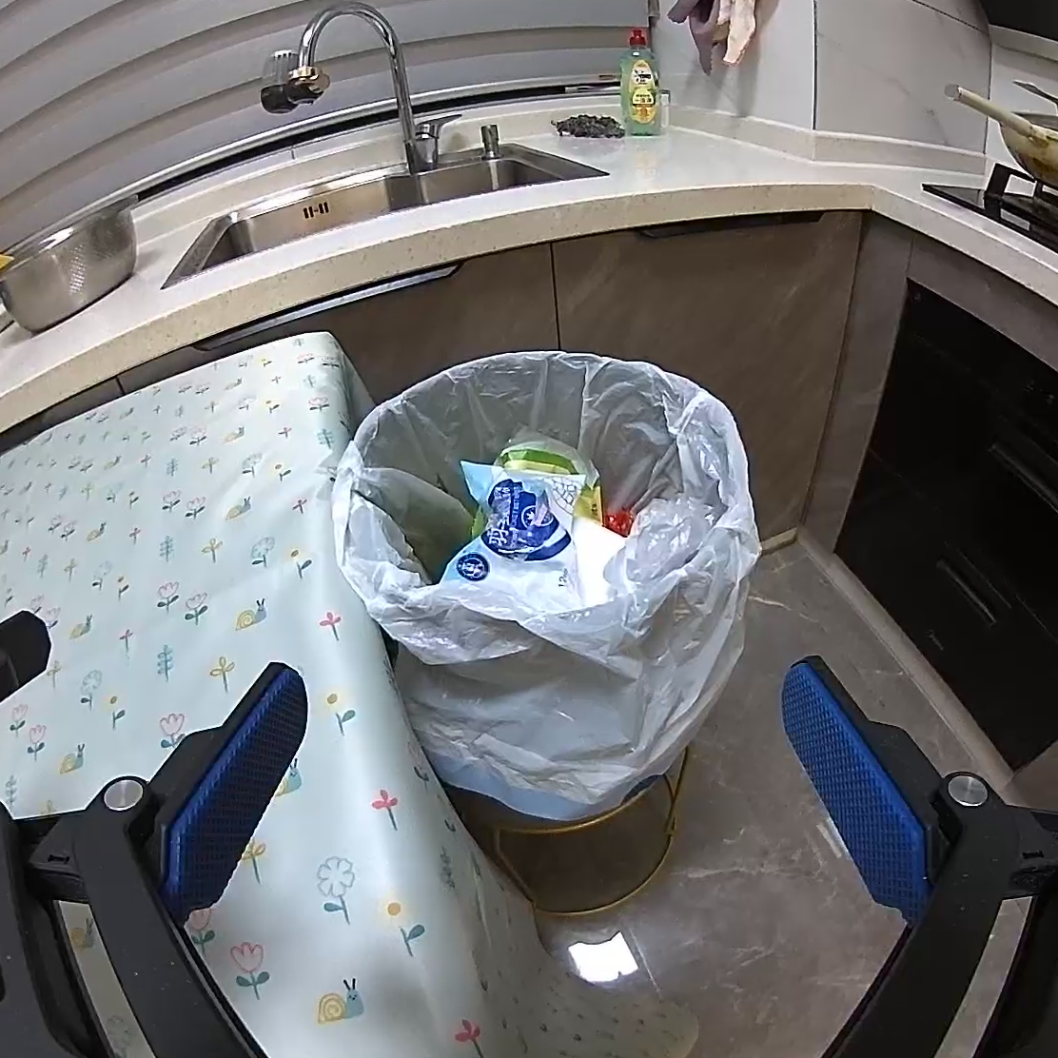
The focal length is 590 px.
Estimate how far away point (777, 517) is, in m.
1.13
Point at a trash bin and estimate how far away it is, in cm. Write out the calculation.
Location: (543, 713)
Opposite edges: (401, 647), (747, 489)
Span in pixels = sqrt((747 - 401)^2 + (647 - 489)^2) = 380 px
Physical span ≈ 20.1 cm
Distance from the camera = focal length * physical span / span in pixels = 590 * 20.1 / 380 = 31.2 cm
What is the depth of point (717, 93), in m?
0.90
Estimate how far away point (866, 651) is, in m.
1.01
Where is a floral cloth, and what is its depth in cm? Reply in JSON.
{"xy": [163, 528], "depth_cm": 34.1}
